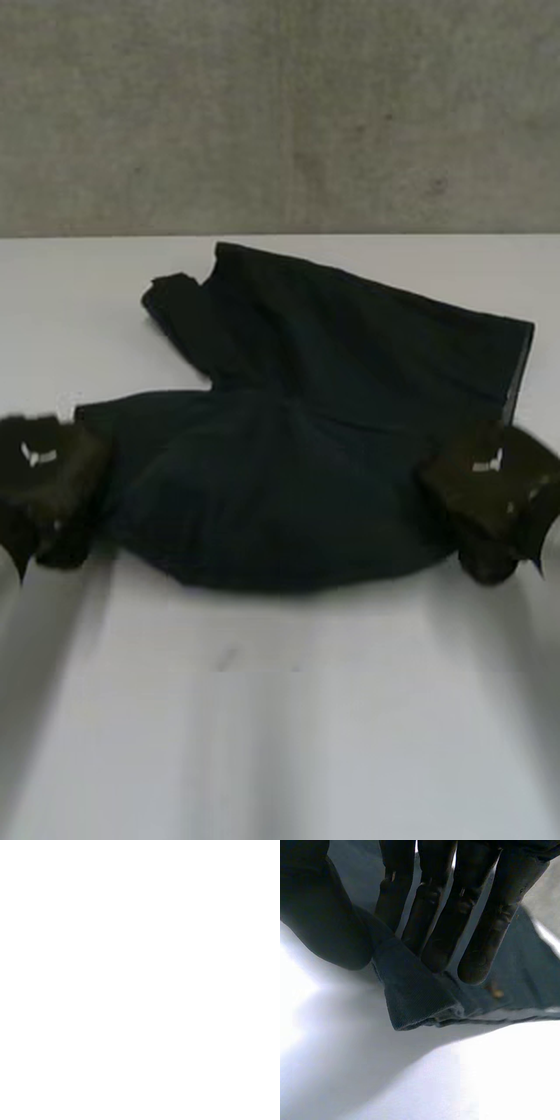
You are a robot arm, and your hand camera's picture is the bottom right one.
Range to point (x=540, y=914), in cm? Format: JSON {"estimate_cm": 62.3}
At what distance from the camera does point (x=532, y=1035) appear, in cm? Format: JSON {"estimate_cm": 36.5}
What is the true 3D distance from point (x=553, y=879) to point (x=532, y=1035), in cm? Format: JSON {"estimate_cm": 43.0}
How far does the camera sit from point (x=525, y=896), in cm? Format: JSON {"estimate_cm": 63.7}
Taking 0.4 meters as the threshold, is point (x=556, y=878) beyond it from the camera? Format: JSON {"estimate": true}
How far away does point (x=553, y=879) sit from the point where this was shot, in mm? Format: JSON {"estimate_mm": 587}
